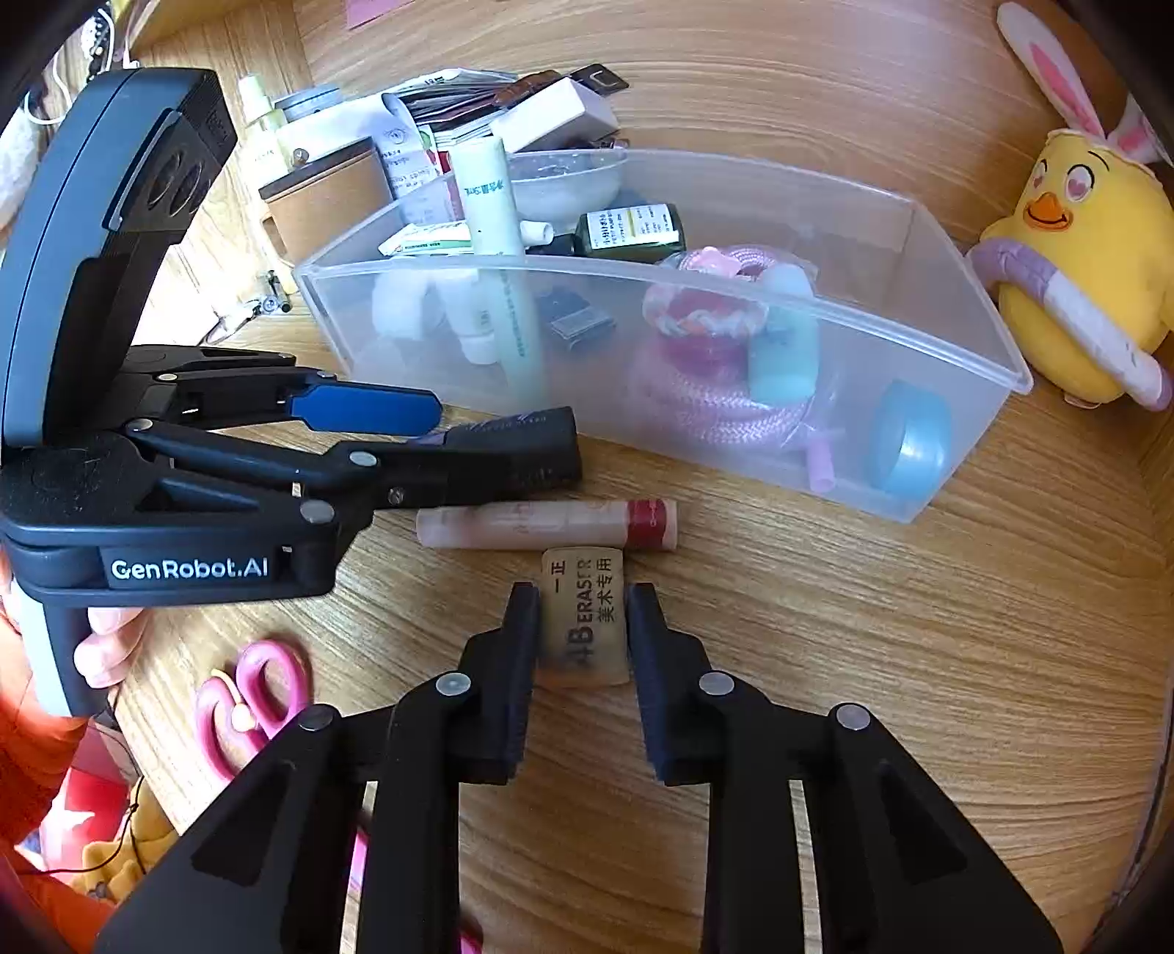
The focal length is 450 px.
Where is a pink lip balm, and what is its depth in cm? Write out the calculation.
Position in the image: (544, 525)
Edge pixels: (416, 526), (678, 524)
Size in pixels = √((678 - 416)² + (526 - 524)²) = 262 px
True size ≈ 8.2 cm
Distance = focal length · true size / size in pixels = 450 · 8.2 / 262 = 14.1 cm
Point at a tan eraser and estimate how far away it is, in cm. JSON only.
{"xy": [584, 617], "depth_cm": 11.9}
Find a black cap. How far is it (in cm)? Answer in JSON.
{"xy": [514, 448], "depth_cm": 14.1}
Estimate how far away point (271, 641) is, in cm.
12.3
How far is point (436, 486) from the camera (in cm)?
11.8
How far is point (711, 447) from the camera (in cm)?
14.7
